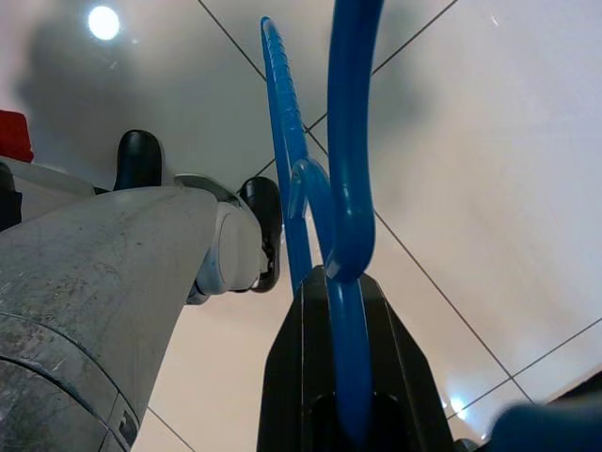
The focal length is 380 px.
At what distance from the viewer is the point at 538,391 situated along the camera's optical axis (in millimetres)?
689

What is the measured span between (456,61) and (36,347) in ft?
2.027

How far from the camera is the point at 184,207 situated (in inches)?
8.65

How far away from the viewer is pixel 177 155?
614 mm

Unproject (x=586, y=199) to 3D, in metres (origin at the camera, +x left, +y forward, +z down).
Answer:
(-0.462, 0.605, -0.031)

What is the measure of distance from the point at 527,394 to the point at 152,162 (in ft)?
2.548

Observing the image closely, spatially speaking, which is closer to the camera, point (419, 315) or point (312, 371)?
point (312, 371)

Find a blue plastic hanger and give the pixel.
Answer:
[343,169]

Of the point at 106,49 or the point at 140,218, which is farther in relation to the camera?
the point at 106,49

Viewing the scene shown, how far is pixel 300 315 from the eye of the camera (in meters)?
0.078

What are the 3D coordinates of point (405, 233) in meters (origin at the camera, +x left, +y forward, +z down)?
(-0.178, 0.636, 0.024)

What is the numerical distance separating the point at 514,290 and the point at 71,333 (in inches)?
27.44

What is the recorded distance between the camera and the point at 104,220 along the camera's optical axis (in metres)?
0.160

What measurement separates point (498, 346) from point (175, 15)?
30.27 inches

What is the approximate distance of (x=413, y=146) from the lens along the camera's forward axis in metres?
0.600

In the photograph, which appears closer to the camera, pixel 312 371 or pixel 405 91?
pixel 312 371

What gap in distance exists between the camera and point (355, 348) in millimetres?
67

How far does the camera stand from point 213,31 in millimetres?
562
